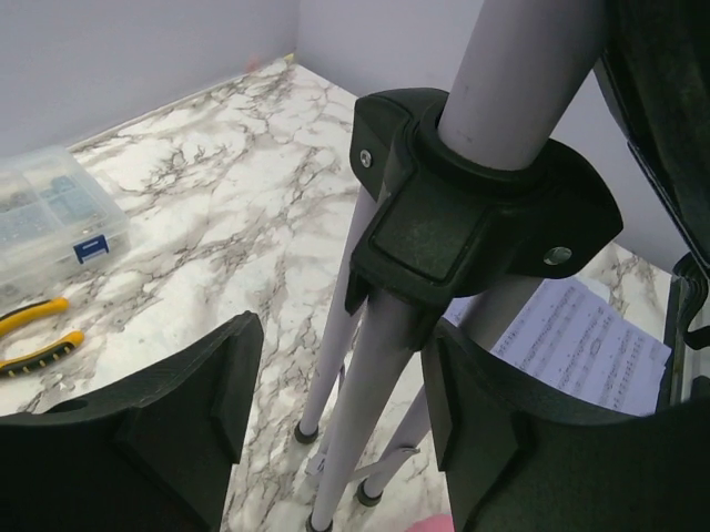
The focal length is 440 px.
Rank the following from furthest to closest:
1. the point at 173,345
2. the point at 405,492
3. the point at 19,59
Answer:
the point at 19,59 > the point at 173,345 > the point at 405,492

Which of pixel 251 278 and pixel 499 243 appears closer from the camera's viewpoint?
pixel 499 243

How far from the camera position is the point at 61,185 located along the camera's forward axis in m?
0.415

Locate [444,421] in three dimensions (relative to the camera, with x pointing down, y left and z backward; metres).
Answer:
(0.038, -0.022, -0.109)

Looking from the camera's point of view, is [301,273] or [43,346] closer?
[43,346]

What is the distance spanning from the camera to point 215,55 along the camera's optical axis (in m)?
0.634

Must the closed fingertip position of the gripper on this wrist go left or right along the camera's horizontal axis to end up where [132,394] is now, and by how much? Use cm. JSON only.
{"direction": "left", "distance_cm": 3.5}

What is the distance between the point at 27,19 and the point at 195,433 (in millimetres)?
509

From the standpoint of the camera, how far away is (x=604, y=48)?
2.40 inches

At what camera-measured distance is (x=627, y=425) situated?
0.135 feet

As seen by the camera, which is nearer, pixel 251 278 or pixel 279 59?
pixel 251 278

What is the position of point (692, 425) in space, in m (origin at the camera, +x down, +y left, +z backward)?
(0.012, -0.026, -0.034)

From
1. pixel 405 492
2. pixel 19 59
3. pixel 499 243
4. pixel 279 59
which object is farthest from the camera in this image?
pixel 279 59

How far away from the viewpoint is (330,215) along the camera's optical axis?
1.763 ft

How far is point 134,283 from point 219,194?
151 millimetres

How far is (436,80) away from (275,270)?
424mm

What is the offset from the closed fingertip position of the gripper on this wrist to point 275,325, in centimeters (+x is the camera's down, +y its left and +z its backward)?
(3.4, 7.4, -27.4)

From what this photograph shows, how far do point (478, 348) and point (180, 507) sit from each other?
7.4 cm

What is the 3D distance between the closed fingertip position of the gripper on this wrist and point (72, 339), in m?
0.307

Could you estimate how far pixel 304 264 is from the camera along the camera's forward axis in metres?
0.479

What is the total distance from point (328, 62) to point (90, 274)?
554mm

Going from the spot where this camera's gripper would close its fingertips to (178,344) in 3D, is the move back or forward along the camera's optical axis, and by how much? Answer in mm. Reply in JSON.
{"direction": "forward", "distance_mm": 238}

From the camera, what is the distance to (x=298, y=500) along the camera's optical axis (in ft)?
1.091

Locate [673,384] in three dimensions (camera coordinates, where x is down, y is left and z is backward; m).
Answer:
(0.130, -0.362, -0.494)

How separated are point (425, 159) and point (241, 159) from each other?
0.528 meters

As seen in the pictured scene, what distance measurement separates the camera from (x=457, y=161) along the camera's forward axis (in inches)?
2.94

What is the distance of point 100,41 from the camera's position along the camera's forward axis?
1.579 ft
